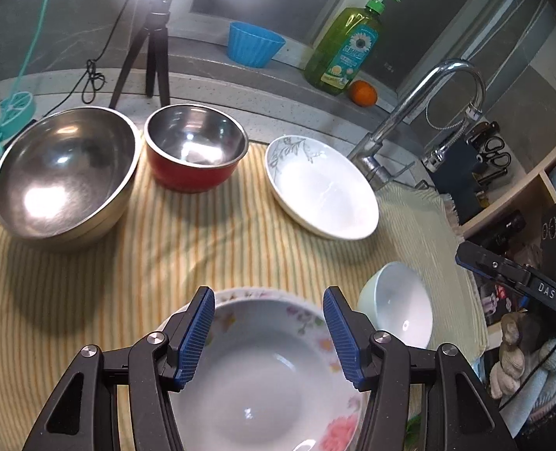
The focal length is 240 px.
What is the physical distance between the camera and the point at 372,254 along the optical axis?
323 mm

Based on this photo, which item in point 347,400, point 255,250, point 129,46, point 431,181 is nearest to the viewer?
point 347,400

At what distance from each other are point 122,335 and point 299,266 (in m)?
0.190

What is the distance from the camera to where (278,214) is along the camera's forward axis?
285 mm

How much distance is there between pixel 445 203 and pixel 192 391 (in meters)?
0.679

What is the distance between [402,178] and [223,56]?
53.7cm

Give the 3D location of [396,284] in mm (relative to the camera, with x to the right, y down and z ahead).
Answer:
(144, 71, 259)

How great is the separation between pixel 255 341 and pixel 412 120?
0.794 m

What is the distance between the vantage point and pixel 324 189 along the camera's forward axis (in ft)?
1.148

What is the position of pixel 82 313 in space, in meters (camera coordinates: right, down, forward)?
(-0.162, 0.073, 0.140)

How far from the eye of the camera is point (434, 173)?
24.07 inches

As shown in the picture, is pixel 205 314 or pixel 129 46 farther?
pixel 129 46

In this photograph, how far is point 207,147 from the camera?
0.267 metres

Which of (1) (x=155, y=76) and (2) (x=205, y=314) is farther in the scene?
(1) (x=155, y=76)

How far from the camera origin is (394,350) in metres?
0.066

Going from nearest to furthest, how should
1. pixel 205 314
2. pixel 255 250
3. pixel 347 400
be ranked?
pixel 205 314 → pixel 347 400 → pixel 255 250

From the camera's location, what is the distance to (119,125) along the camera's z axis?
6.72 inches

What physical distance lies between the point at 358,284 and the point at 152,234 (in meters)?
0.244

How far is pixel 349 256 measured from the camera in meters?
0.301

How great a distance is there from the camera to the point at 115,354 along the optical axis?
64 mm

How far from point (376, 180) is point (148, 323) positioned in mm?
396

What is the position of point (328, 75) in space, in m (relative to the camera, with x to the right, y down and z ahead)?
(0.105, -0.308, 0.416)

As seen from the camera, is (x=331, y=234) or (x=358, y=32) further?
(x=358, y=32)
